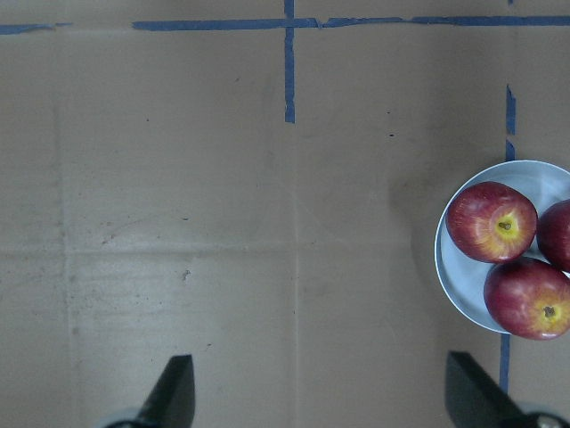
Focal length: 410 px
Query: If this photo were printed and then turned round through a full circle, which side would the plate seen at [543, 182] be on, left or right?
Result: Right.
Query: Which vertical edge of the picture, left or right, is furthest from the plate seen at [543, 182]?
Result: Left.
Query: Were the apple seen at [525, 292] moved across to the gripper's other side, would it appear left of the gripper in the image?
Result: Yes.
